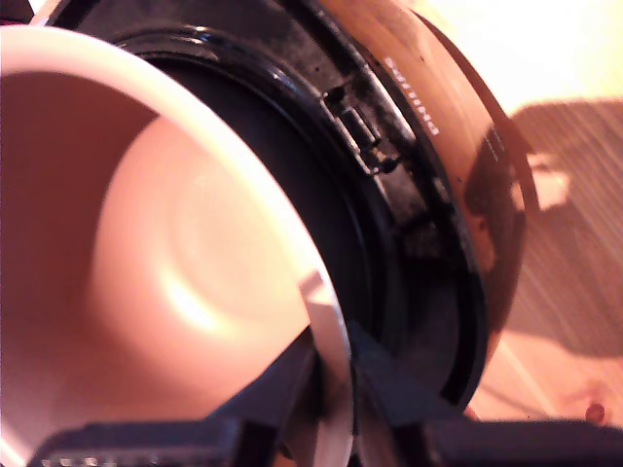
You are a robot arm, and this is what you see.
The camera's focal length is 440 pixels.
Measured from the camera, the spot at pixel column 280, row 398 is 3.5in away.
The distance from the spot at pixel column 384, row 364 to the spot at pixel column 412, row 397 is 0.6in.
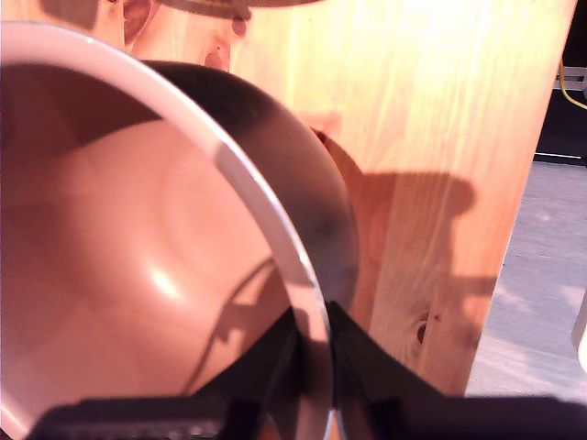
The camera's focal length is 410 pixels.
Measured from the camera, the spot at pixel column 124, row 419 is 2.2in away.
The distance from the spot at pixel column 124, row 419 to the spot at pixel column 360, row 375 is 1.9in.
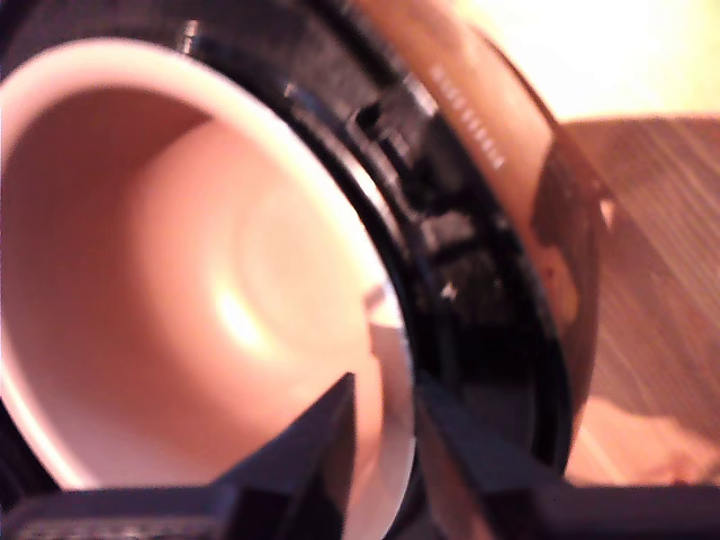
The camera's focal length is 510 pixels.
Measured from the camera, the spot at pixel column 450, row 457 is 3.6in away.
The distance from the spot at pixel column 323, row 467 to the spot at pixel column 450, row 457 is 0.9in.
